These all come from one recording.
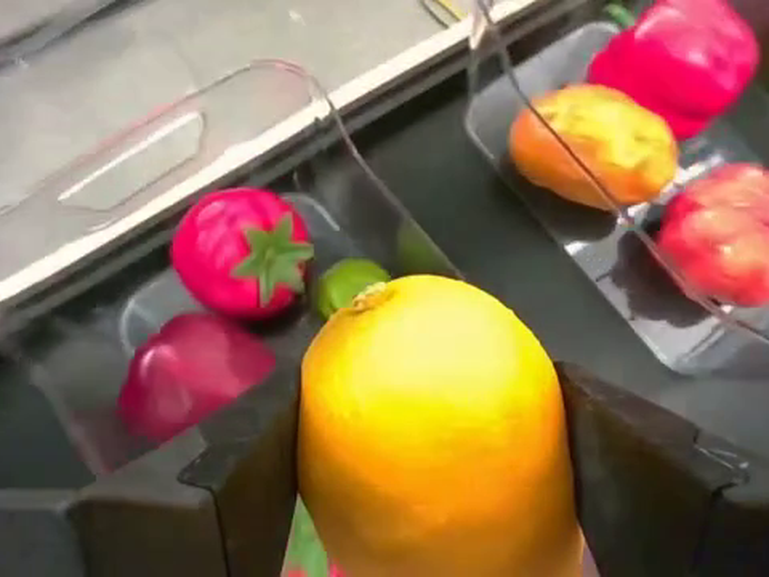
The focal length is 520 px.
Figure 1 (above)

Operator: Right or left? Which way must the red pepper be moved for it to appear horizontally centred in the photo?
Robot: left
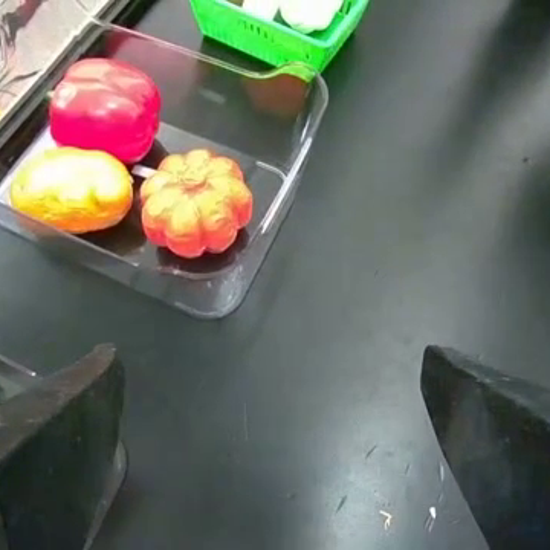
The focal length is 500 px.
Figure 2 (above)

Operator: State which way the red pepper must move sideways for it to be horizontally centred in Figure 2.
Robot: right
